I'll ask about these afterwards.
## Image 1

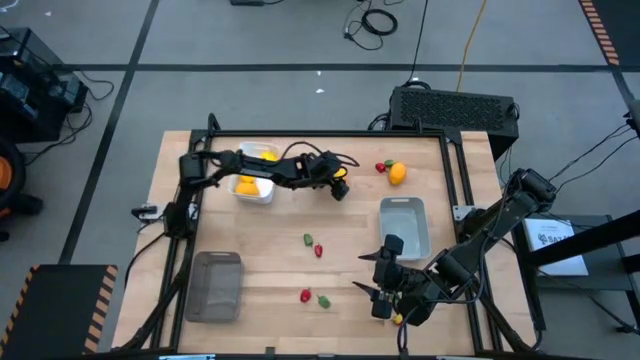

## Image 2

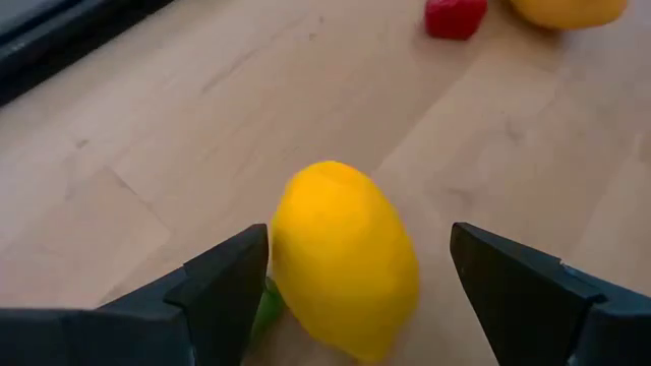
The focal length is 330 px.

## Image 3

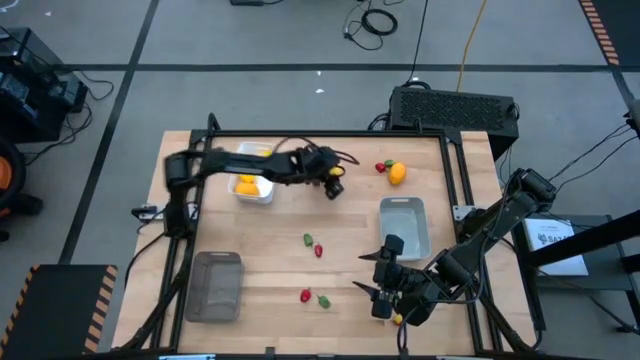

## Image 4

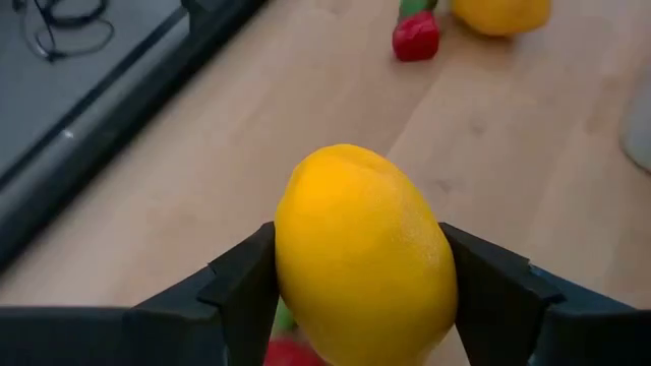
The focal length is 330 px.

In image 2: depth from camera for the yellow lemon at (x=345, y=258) Around 9.7 cm.
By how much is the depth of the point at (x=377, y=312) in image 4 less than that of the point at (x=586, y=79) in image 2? 11.1 cm.
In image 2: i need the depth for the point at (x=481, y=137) Around 16.9 cm.
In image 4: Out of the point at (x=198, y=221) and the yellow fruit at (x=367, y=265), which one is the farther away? The point at (x=198, y=221).
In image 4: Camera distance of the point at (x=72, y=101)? Around 24.9 cm.
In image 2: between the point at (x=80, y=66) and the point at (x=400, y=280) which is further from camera The point at (x=80, y=66).
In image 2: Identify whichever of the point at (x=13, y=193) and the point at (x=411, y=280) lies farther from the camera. The point at (x=13, y=193).
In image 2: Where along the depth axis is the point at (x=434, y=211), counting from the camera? Around 15.2 cm.
